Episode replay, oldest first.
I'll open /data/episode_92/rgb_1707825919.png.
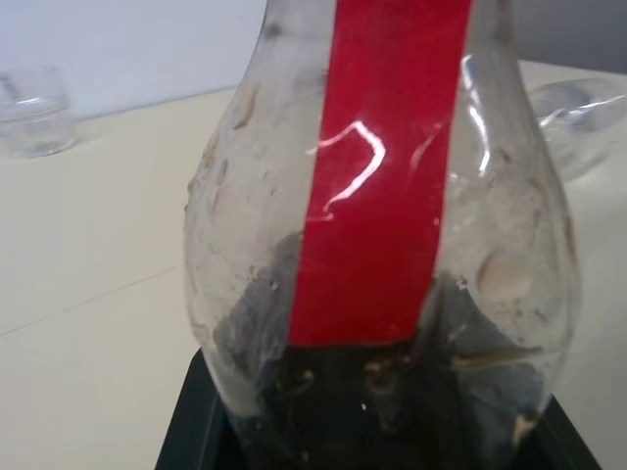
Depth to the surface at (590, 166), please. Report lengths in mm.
271
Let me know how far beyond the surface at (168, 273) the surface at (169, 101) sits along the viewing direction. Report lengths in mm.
307
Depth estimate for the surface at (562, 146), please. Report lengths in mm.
254
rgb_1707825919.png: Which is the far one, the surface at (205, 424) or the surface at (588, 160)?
surface at (588, 160)
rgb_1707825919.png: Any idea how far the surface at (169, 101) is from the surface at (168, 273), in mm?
390
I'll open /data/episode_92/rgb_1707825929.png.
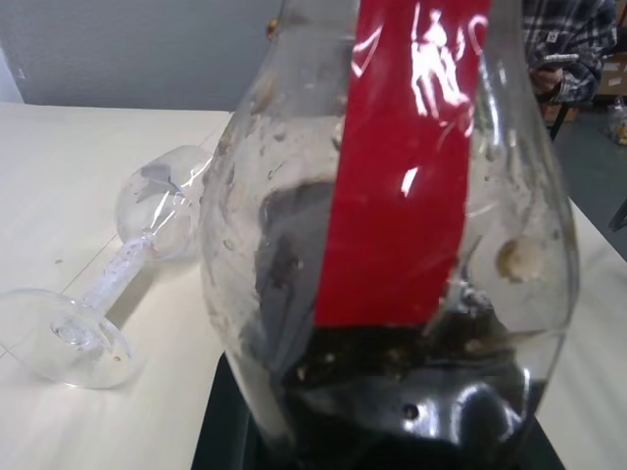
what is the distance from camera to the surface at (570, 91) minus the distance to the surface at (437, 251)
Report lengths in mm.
917
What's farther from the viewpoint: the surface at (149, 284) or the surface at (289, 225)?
surface at (149, 284)
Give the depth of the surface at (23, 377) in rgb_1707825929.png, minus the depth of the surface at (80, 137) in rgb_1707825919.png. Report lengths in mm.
-224
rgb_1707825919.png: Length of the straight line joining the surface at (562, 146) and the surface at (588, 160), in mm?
29
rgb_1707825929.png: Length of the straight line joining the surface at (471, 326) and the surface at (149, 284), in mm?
245
